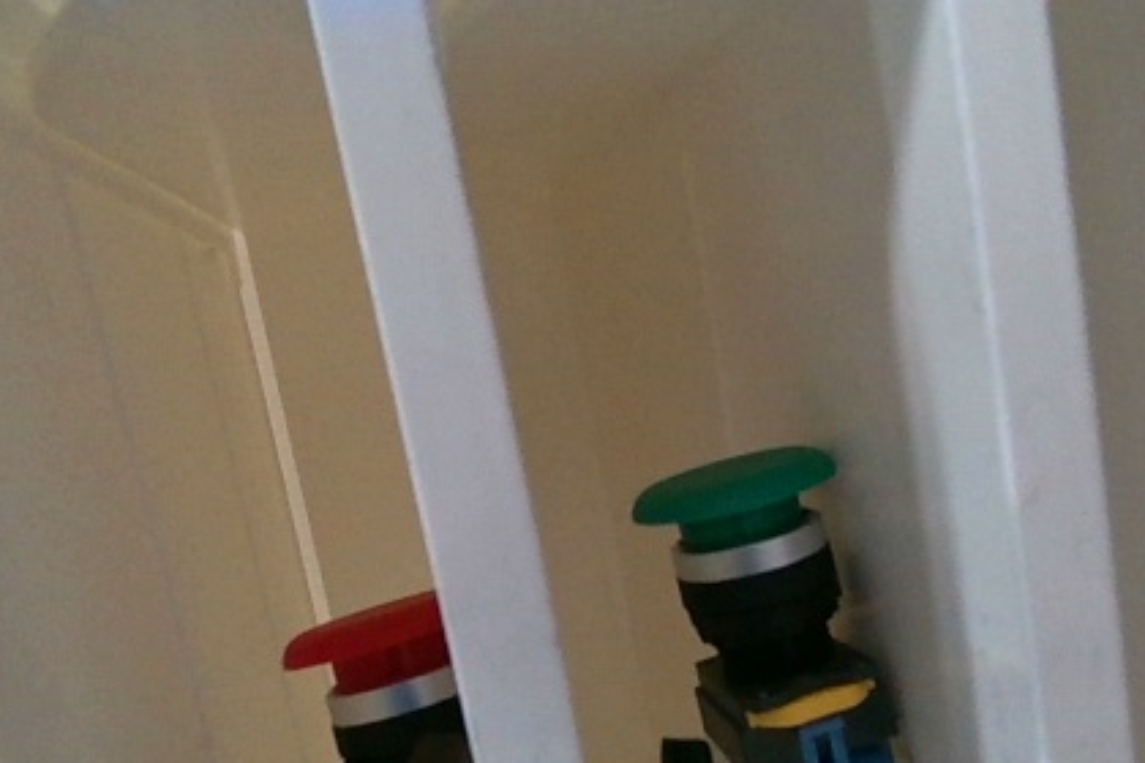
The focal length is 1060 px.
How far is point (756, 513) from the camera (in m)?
0.188
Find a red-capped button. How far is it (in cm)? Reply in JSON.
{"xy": [383, 644], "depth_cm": 18.3}
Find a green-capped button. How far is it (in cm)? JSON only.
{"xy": [740, 500], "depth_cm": 18.7}
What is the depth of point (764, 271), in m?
0.199
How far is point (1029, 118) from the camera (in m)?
0.118
